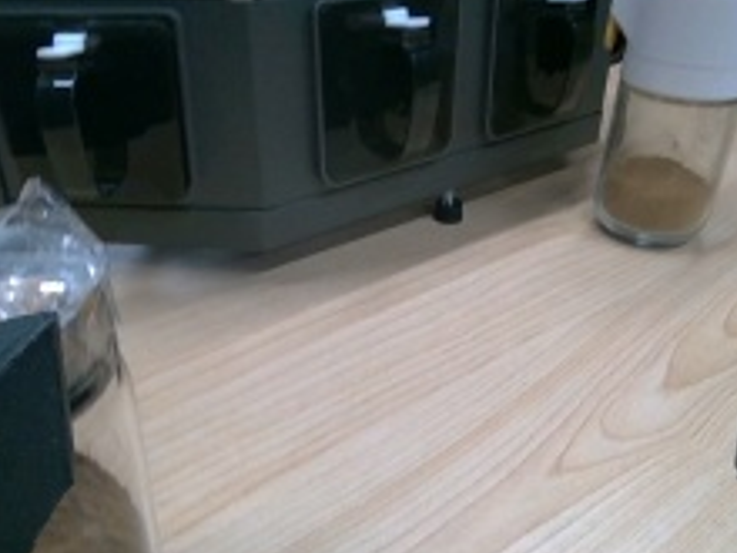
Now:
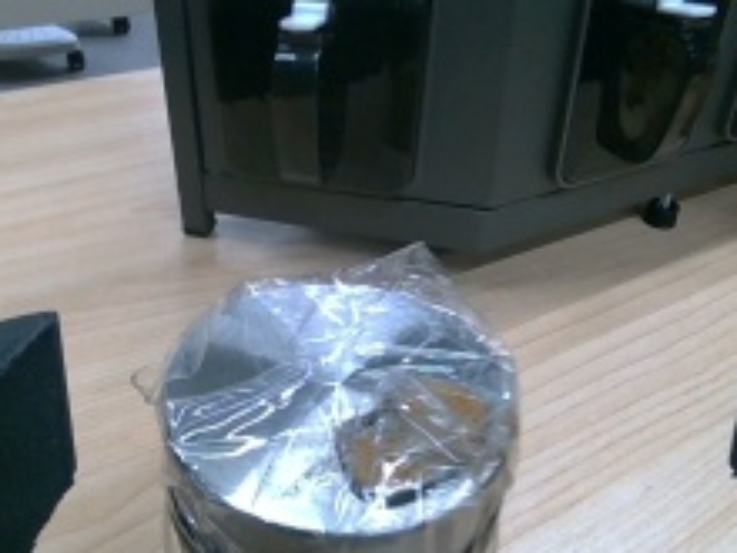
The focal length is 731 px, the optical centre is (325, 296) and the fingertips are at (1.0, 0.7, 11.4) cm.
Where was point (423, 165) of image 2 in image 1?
[197, 175]
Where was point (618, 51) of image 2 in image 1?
[362, 64]
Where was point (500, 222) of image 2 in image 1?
[279, 221]
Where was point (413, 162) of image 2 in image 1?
[186, 172]
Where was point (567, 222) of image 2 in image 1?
[348, 220]
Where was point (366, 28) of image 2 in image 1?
[121, 55]
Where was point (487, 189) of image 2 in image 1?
[258, 191]
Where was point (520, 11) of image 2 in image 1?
[254, 30]
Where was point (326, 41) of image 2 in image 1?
[85, 68]
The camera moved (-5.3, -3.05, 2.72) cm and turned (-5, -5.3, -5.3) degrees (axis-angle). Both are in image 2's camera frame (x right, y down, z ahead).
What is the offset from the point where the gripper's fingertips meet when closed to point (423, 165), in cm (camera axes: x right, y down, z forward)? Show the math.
Same point in image 1: (197, 175)
Lens distortion: small
With the camera's turn undone = (197, 175) rotated by (5, 5.3, 5.3) degrees = (279, 102)
Shift in x = 279 - 423 = -144 px
Pixels from centre = 279 - 325 = -46 px
Depth = (focal length * move right - pixels from centre * move ahead) / shift = (731 * (-5.3) - (-46) * 2.72) / (-144) = (-3874.3 - (-125.12)) / (-144) = -3749.18 / (-144) = 26.0 cm
Right of the camera = (x - centre x) * depth / focal length = (423 - 325) * 26.0 / 731 = 3.5 cm
Down from the camera = (y - centre y) * depth / focal length = (165 - 296) * 26.0 / 731 = -4.7 cm
Offset = (right, down, depth) - fingertips = (3.5, -4.7, 26.0) - (1.0, 0.7, 11.4) = (2.5, -5.4, 14.6) cm
Between the fingers? no
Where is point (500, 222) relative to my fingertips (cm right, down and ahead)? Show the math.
Same point in image 1: (279, 221)
Lens distortion: small
With the camera's turn undone = (279, 221) rotated by (5, 5.3, 5.3) degrees = (357, 155)
Shift in x = 357 - 500 = -143 px
Pixels from centre = 357 - 325 = 32 px
Depth = (focal length * move right - pixels from centre * move ahead) / shift = (731 * (-5.3) - 32 * 2.72) / (-143) = (-3874.3 - 87.04) / (-143) = -3961.34 / (-143) = 27.7 cm
Right of the camera = (x - centre x) * depth / focal length = (500 - 325) * 27.7 / 731 = 6.6 cm
Down from the camera = (y - centre y) * depth / focal length = (222 - 296) * 27.7 / 731 = -2.8 cm
Offset = (right, down, depth) - fingertips = (6.6, -2.8, 27.7) - (1.0, 0.7, 11.4) = (5.6, -3.5, 16.3) cm
Between the fingers? no
